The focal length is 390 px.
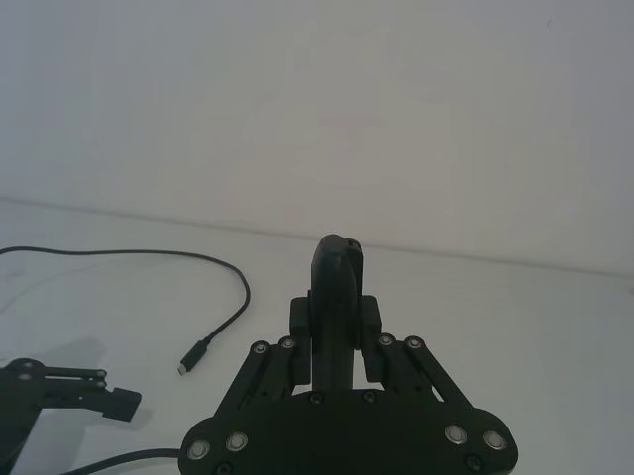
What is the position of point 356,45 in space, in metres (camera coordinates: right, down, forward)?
(0.044, -0.229, 0.461)

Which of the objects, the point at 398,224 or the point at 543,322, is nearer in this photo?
the point at 543,322

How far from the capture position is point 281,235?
58.3 cm

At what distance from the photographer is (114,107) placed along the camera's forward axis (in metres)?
0.563

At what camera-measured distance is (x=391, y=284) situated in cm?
46.4

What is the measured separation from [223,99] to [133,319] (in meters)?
0.308

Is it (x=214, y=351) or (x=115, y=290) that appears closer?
(x=214, y=351)

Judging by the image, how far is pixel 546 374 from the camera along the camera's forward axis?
0.335 m

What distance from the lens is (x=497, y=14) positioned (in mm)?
420

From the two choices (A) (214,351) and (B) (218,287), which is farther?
(B) (218,287)

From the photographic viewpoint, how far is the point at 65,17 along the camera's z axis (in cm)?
51.7

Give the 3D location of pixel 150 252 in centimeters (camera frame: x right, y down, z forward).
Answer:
(-22.0, 2.0, 50.5)

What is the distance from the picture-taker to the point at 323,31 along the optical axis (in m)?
0.460

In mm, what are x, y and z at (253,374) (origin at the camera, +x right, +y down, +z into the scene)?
(-23, 47, 134)

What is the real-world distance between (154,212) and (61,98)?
210 millimetres

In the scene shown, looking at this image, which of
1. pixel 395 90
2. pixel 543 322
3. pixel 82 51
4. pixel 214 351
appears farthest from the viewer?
pixel 82 51

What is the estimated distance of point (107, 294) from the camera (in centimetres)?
42.0

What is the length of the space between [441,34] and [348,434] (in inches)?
18.09

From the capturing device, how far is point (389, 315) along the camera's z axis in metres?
0.404

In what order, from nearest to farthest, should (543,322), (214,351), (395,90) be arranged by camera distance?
1. (214,351)
2. (543,322)
3. (395,90)

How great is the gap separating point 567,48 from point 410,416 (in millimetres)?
476

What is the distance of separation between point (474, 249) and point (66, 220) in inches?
23.88

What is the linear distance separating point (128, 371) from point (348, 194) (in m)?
0.350
